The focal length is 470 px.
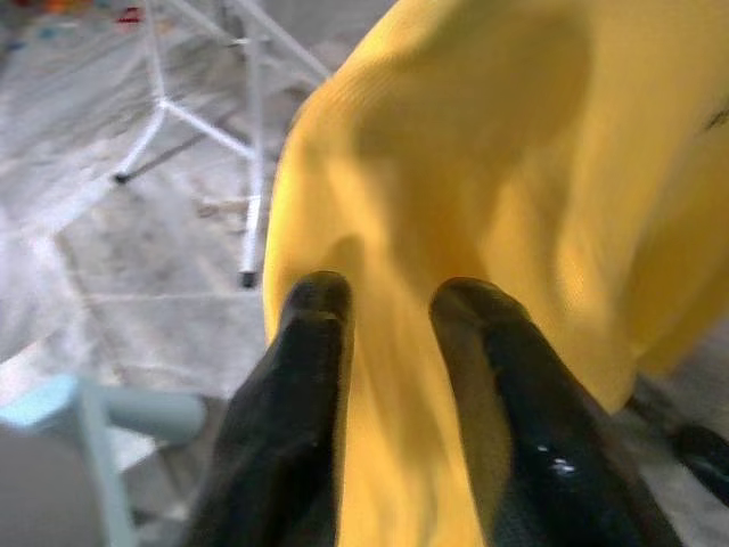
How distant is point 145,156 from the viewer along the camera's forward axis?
110.1 cm

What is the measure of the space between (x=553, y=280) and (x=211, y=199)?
3.214 feet

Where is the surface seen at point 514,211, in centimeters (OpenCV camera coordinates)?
(3.6, -1.6, 11.6)

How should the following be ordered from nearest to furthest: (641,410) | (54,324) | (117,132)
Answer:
(641,410), (54,324), (117,132)

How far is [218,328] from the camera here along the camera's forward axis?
852 mm

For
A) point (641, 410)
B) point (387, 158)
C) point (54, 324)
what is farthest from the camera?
point (54, 324)

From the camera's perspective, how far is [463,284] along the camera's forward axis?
9.3cm

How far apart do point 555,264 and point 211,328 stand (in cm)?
82.0

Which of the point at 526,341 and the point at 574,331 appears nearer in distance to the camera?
the point at 526,341

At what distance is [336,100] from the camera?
10.3 centimetres

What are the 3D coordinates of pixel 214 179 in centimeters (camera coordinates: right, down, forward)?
(-34.6, -21.1, 102.5)

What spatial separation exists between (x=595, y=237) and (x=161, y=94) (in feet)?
3.41

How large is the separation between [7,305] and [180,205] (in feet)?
1.33

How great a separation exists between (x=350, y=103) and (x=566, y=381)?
0.239ft

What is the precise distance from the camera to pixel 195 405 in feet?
2.54

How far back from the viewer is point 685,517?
61.5 centimetres

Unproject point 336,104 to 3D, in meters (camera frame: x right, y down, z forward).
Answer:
(-0.008, -0.038, 0.103)

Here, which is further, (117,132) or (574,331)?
(117,132)

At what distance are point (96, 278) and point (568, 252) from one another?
104.1 centimetres

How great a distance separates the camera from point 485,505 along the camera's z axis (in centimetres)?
6.7

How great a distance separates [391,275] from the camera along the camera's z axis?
0.12m

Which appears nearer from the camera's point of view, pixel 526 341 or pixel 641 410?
pixel 526 341

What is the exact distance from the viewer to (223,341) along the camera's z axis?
840 mm
